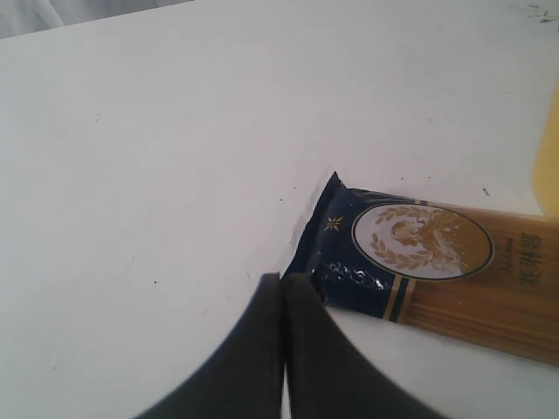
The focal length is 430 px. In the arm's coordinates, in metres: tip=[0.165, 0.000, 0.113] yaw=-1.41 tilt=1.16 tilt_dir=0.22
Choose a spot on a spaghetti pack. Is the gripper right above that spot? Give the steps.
Spaghetti pack: at (418, 261)
Where the gripper would land: below the picture
Offset right in the picture ≈ 0.060 m
Offset up in the picture ≈ 0.073 m
Picture right, in the arm's axes = (cos(yaw), sin(yaw)) = (cos(-1.41), sin(-1.41)) = (0.160, -0.987)
Picture up, in the arm's axes = (-sin(yaw), cos(yaw)) = (0.987, 0.160)
Move = offset right × picture right + offset up × picture up = 0.060 × (0.160, -0.987) + 0.073 × (0.987, 0.160) = (0.082, -0.048) m
Goal = tip + move = (0.165, 0.000) + (0.082, -0.048) = (0.247, -0.048) m
Length of the move = √(0.082² + (-0.048)²) = 0.095 m
Lined up (within 0.02 m)? 0.095 ≥ 0.02, so no
